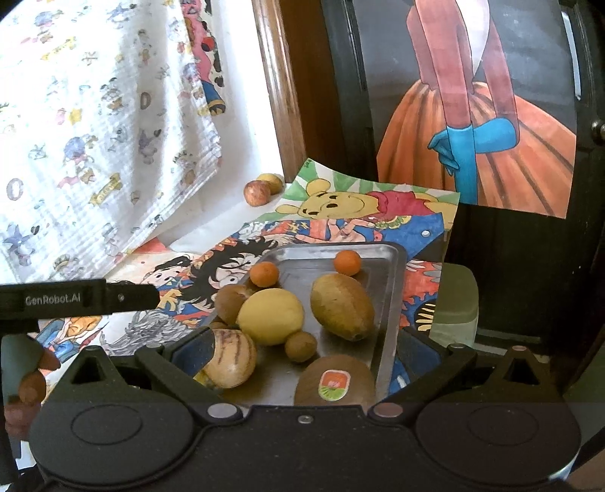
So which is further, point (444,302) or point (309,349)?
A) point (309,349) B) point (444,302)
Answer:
B
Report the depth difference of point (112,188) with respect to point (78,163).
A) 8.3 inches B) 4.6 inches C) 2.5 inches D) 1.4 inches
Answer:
C
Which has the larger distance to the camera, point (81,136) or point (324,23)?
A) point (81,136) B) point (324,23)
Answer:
B
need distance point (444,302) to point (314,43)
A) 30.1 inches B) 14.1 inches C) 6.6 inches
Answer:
A
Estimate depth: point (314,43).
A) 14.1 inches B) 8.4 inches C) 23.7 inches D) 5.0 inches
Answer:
C
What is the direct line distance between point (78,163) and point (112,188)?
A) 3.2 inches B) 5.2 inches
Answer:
A
